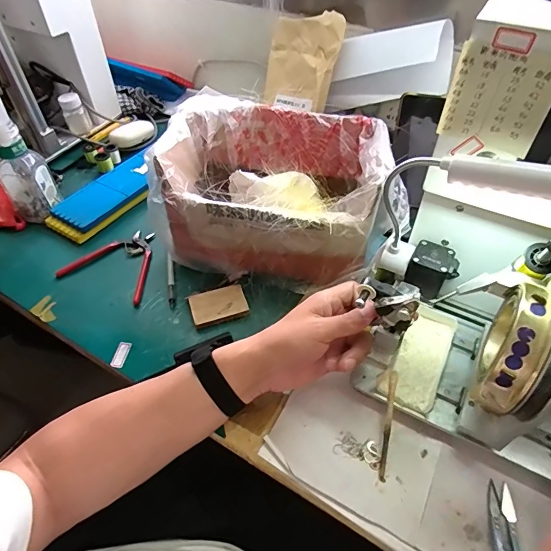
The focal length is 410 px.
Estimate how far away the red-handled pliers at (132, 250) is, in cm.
59.9
